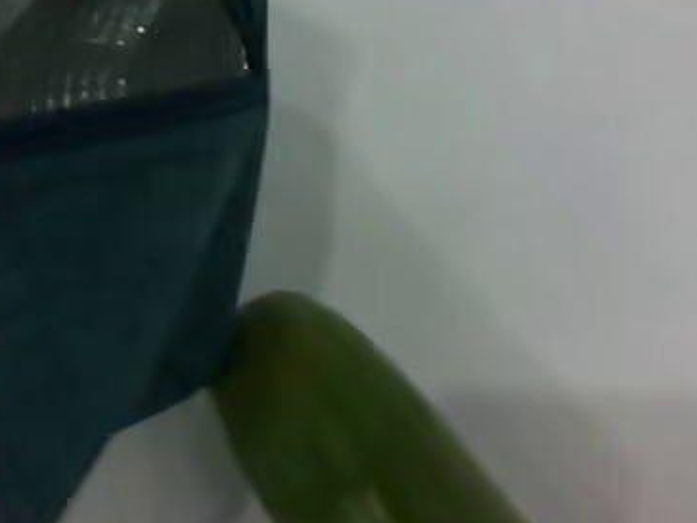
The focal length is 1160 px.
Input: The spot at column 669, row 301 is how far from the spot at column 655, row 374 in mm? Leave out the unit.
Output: 22
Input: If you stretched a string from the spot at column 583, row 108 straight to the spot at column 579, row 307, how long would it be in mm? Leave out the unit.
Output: 63
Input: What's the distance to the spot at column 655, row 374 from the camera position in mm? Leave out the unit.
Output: 312
